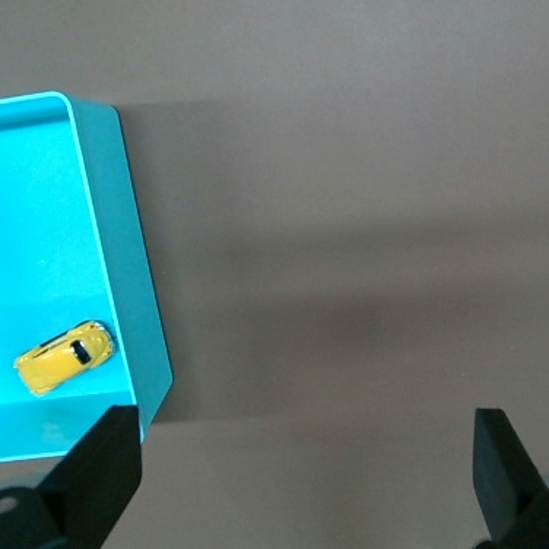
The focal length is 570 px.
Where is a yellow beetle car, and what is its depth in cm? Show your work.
Position in the image: (66, 359)
Edges: (56, 338), (75, 375)
Size in the image = sqrt((75 - 56)**2 + (375 - 338)**2) = 42 px
Physical size ~ 4.3 cm
Depth = focal length * physical size / size in the image = 570 * 4.3 / 42 = 58.4 cm
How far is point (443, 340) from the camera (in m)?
0.58
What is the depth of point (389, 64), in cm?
53.2
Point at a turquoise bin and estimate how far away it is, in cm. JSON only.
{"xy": [6, 215], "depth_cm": 57.6}
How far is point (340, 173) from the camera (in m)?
0.55
